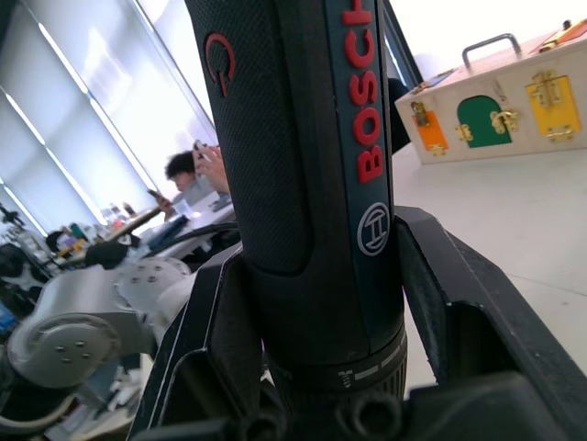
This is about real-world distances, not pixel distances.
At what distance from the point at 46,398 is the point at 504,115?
1.964ft

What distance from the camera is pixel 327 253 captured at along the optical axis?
0.068m

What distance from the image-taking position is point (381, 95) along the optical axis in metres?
0.064

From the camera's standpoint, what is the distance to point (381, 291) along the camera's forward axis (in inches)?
3.02

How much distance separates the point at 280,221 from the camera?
0.066 metres

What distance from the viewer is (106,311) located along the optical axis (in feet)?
0.791

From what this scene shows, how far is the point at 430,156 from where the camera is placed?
0.618m

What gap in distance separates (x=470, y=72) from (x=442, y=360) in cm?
57.3

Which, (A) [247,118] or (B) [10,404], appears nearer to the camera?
(A) [247,118]

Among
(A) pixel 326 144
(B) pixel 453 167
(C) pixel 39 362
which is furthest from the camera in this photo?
(B) pixel 453 167

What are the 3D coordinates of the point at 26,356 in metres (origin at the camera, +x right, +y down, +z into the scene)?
(-0.182, 0.094, 0.238)

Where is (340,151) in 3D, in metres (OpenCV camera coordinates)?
(0.008, -0.011, 0.062)

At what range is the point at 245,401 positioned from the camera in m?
0.068

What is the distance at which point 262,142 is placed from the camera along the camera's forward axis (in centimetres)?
6.2

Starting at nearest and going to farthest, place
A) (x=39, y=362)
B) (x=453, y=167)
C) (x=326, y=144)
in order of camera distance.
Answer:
(x=326, y=144) < (x=39, y=362) < (x=453, y=167)

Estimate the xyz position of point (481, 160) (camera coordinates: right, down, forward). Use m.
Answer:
(0.295, -0.090, 0.559)

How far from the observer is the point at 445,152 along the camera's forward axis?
23.35 inches

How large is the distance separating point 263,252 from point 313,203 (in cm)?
1.5

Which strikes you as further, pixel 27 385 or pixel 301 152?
pixel 27 385

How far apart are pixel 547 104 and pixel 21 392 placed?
619mm

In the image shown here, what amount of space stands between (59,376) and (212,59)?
0.277 meters

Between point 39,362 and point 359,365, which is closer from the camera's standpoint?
point 359,365

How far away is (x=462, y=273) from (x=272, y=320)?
4.0 cm
